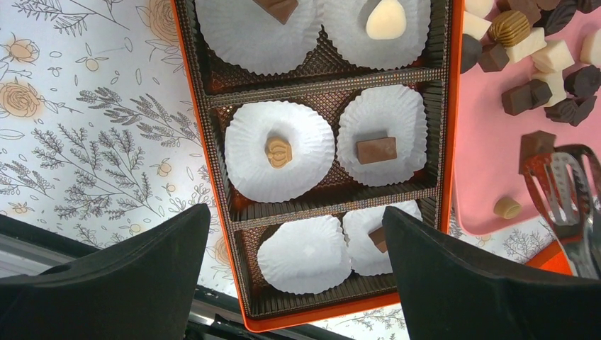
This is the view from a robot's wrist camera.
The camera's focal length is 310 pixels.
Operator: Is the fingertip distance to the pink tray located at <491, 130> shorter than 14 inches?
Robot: Yes
